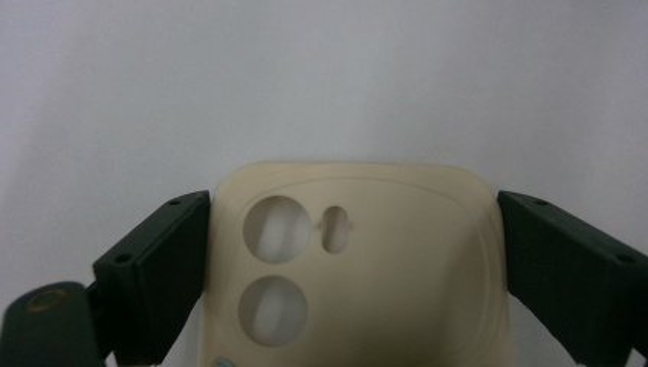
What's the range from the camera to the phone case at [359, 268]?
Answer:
~8.3 cm
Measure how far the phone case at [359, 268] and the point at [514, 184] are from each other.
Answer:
~6.2 cm
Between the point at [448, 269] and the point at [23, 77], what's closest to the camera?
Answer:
the point at [448, 269]
